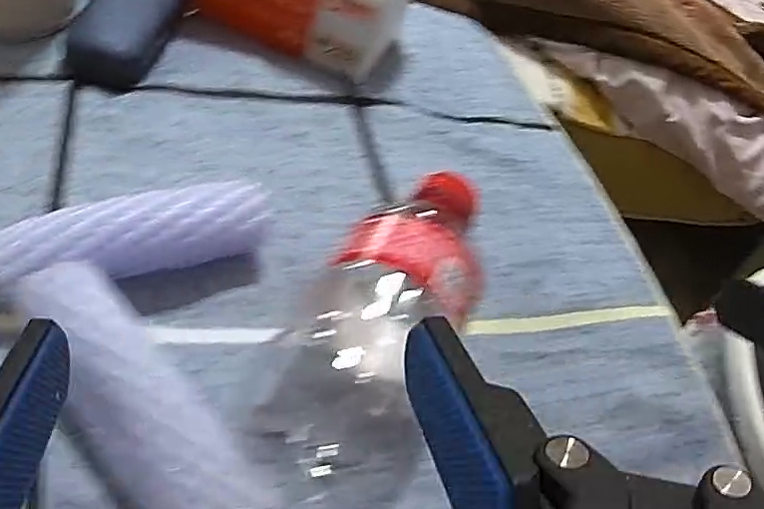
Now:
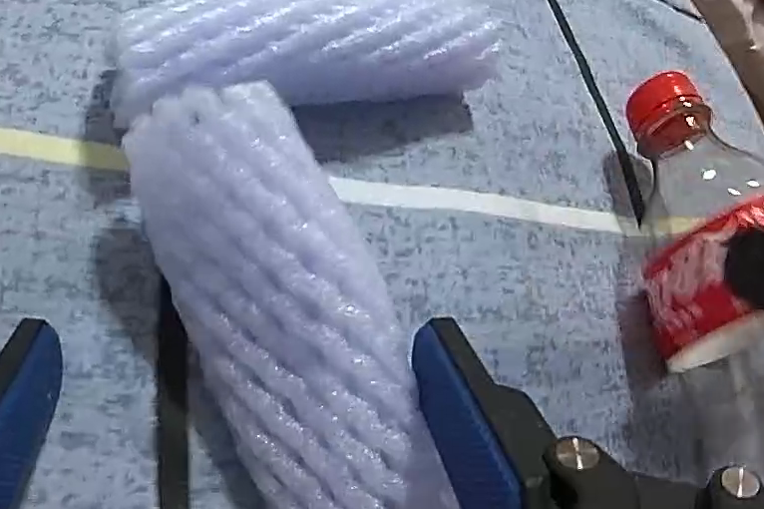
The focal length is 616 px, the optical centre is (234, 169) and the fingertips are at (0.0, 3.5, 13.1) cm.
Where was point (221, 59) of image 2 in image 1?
[54, 255]
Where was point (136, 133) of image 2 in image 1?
[15, 305]
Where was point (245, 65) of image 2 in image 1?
[70, 257]
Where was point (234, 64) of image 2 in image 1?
[62, 257]
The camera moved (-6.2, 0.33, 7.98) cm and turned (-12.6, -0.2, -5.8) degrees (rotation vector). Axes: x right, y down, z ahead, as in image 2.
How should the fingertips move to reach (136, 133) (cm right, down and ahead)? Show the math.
Same point in image 1: (15, 305)
Lens distortion: too large to triangulate
Depth by eye ≈ 12.0 cm
Right of the camera = (x − centre x) × depth / focal length = (136 − 234) × 12.0 / 616 = -1.9 cm
Down from the camera = (y − centre y) × depth / focal length = (133 − 169) × 12.0 / 616 = -0.7 cm
Offset = (right, down, depth) − fingertips = (-1.9, -0.7, 12.0) − (0.0, 3.5, 13.1) = (-1.9, -4.2, -1.1) cm
Between the fingers? no
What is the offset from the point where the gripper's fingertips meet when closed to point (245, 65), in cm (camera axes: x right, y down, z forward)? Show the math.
Same point in image 1: (70, 257)
Lens distortion: small
With the camera's turn undone = (70, 257) rotated by (12.6, 0.2, 5.8) degrees = (72, 104)
Parallax in x = 72 − 245 = -173 px
Pixels from centre = 72 − 234 = -162 px
Depth = (focal length × move right − pixels from centre × move ahead) / parallax = (616 × (-6.2) − (-162) × 7.98) / (-173) = (-3819.2 − (-1292.76)) / (-173) = -2526.44 / (-173) = 14.6 cm
Right of the camera = (x − centre x) × depth / focal length = (245 − 234) × 14.6 / 616 = 0.3 cm
Down from the camera = (y − centre y) × depth / focal length = (65 − 169) × 14.6 / 616 = -2.5 cm
Offset = (right, down, depth) − fingertips = (0.3, -2.5, 14.6) − (0.0, 3.5, 13.1) = (0.3, -6.0, 1.5) cm
Between the fingers? no
